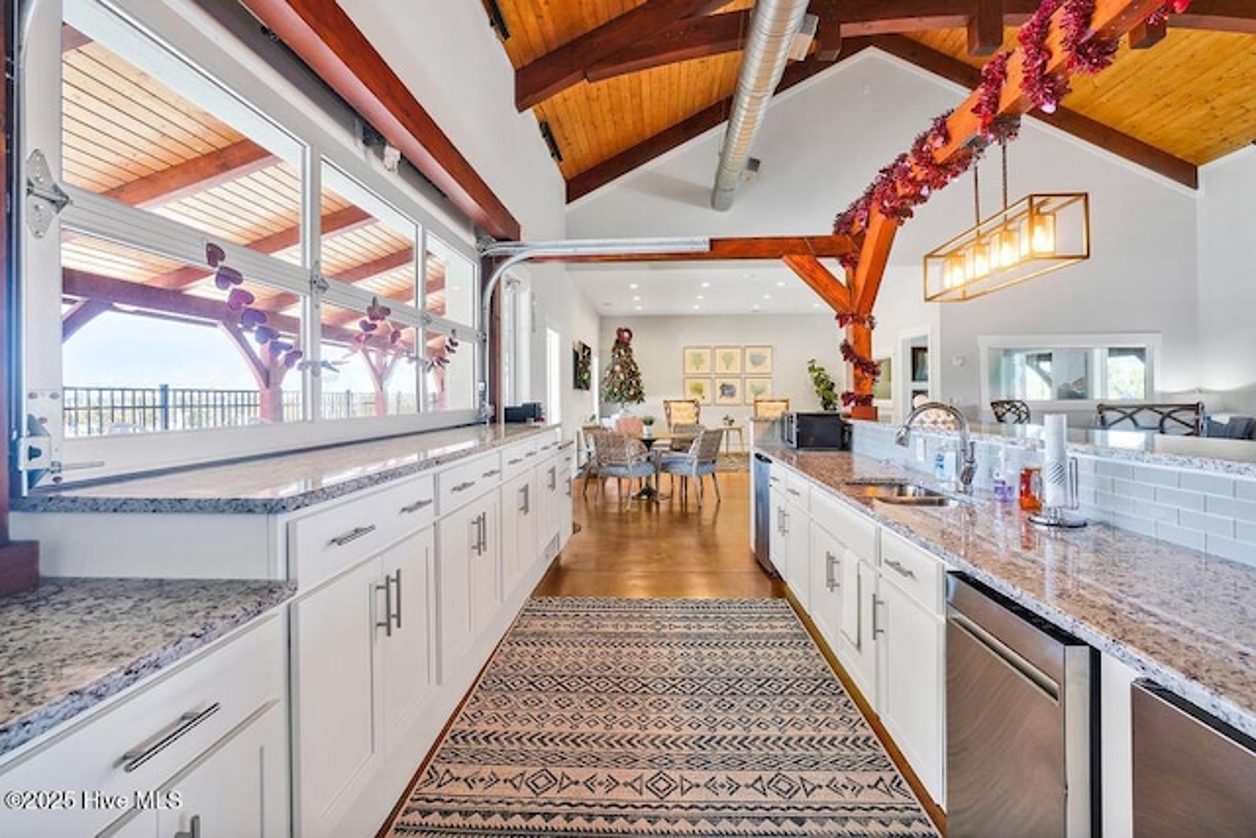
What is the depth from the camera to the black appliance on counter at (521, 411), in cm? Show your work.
Opposite edges: (503, 414), (543, 410)
Physical size across the line of sight ~ 29.9 cm
Size in pixels = sqrt((543 - 503)**2 + (414 - 410)**2) = 40 px
Focal length ~ 570 px
Distance from the camera = focal length * physical size / size in pixels = 570 * 29.9 / 40 = 426.1 cm
